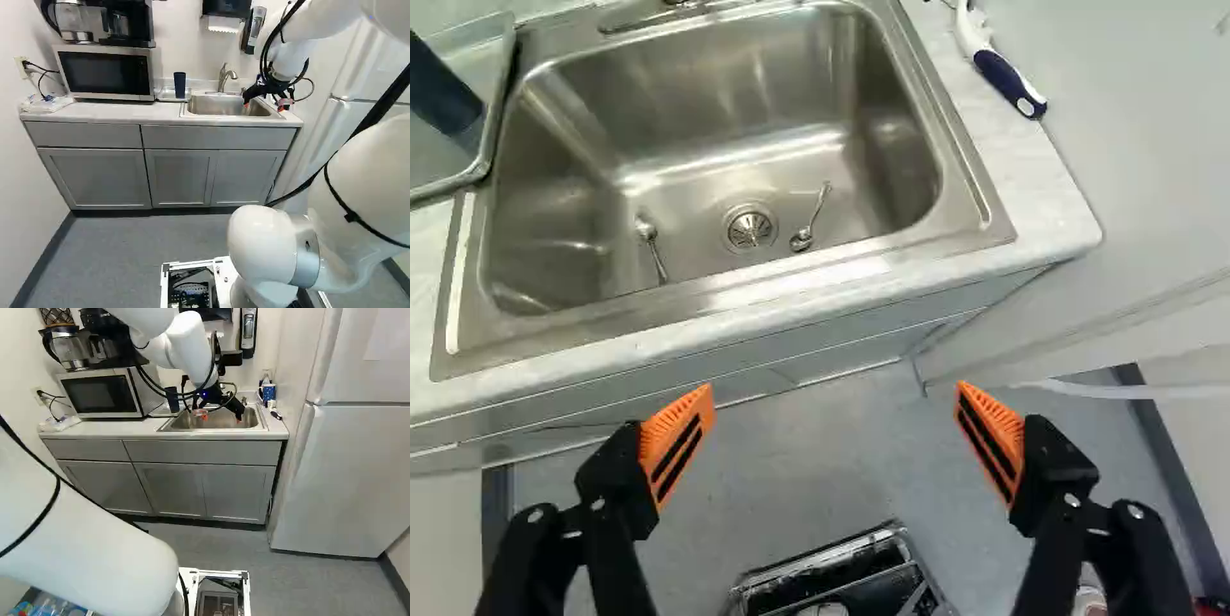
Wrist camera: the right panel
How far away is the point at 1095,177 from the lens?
0.314m

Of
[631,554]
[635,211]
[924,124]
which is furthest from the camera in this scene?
[635,211]

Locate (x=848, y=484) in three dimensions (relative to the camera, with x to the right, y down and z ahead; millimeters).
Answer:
(57, 559, 1045)

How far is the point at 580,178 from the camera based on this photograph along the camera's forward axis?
1.581 ft

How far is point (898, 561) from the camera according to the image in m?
0.887

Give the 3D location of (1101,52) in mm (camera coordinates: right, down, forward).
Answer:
(256, -253, 279)

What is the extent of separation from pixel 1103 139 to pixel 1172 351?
21.3 cm

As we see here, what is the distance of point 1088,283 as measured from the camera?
1.139 ft

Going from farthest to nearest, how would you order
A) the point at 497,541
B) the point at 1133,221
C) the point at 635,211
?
the point at 497,541, the point at 635,211, the point at 1133,221

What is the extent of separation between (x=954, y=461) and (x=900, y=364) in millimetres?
375

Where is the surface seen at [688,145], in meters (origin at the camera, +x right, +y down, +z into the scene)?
(-0.272, -0.330, 0.579)

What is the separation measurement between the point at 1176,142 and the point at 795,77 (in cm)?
51.9

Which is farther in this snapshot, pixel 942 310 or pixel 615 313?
pixel 942 310

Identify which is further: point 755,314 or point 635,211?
point 635,211

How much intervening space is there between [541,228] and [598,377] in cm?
24.8

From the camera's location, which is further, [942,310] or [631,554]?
[942,310]

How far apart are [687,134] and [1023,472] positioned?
0.690 metres

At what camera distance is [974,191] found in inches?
13.40

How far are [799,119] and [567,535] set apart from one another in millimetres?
667

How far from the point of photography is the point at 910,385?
44.78 inches

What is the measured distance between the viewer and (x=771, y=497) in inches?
40.86

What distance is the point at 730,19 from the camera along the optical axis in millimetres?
435

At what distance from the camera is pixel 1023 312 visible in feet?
1.531
